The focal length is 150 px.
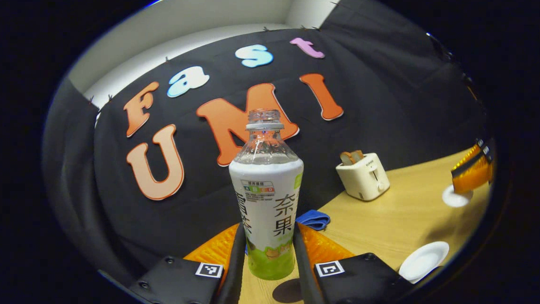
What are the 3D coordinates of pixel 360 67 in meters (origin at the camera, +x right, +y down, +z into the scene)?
(0.483, -0.521, 0.580)

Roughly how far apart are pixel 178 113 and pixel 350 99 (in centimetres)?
79.8

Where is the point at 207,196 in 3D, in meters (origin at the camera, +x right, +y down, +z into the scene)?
(-0.225, 0.182, 0.490)

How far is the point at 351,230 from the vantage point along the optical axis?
1.069 feet

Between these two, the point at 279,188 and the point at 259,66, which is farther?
the point at 259,66

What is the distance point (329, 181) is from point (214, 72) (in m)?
0.82

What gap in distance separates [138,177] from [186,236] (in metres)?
0.34

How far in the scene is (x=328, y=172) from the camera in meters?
0.62

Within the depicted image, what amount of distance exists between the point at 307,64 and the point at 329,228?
927 mm

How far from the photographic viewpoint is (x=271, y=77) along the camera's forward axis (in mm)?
662

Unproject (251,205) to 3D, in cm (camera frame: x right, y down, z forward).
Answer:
(-1.3, 4.1, 9.7)

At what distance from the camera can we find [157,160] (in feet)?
1.58

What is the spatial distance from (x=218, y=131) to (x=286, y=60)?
59.8 centimetres

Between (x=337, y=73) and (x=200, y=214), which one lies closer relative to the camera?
(x=200, y=214)

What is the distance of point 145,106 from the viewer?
54.7 cm

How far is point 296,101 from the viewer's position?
648 millimetres

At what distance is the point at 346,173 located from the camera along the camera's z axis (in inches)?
20.16

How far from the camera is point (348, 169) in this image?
484 millimetres

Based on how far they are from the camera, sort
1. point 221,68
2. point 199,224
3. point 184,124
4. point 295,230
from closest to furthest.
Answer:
1. point 295,230
2. point 199,224
3. point 184,124
4. point 221,68

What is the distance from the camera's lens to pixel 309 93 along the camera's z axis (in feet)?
2.22

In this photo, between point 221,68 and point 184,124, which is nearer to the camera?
point 184,124

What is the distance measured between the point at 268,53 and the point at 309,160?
2.398 feet

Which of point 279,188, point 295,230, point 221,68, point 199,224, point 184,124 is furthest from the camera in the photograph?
point 221,68
